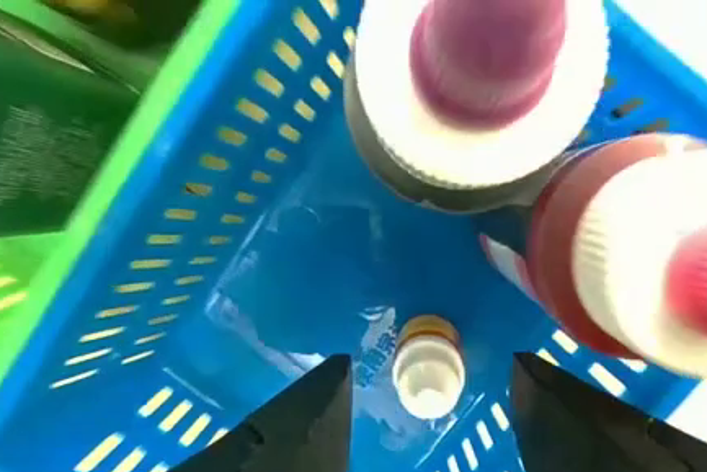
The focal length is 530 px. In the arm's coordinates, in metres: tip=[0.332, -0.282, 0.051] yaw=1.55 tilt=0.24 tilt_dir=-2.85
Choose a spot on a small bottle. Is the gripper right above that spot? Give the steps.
Small bottle: pixel (430, 376)
Going straight down, the gripper lands at: (442, 353)
Gap right in the picture ≈ -0.003 m
Gap up in the picture ≈ -0.005 m
Picture right, in the arm's axes = (cos(yaw), sin(yaw)) = (cos(1.55), sin(1.55)) = (0.021, 1.000)
Picture up, in the arm's axes = (-sin(yaw), cos(yaw)) = (-1.000, 0.021)
Move = gap right × picture right + gap up × picture up = -0.003 × (0.021, 1.000) + (-0.005) × (-1.000, 0.021) = (0.005, -0.003) m
Target = tip + move = (0.332, -0.282) + (0.005, -0.003) = (0.337, -0.285) m
Distance to move = √(0.005² + (-0.003)²) = 0.006 m
Lined up (within 0.02 m)? 0.006 < 0.02, so yes
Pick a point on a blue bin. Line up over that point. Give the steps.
Blue bin: pixel (258, 267)
Going straight down, the gripper lands at: (442, 353)
Gap right in the picture ≈ -0.055 m
Gap up in the picture ≈ 0.019 m
Picture right, in the arm's axes = (cos(yaw), sin(yaw)) = (cos(1.55), sin(1.55)) = (0.021, 1.000)
Picture up, in the arm's axes = (-sin(yaw), cos(yaw)) = (-1.000, 0.021)
Move = gap right × picture right + gap up × picture up = -0.055 × (0.021, 1.000) + 0.019 × (-1.000, 0.021) = (-0.020, -0.055) m
Target = tip + move = (0.332, -0.282) + (-0.020, -0.055) = (0.312, -0.337) m
Distance to move = √((-0.020)² + (-0.055)²) = 0.059 m
Already lined up (within 0.02 m)? 0.059 ≥ 0.02, so no
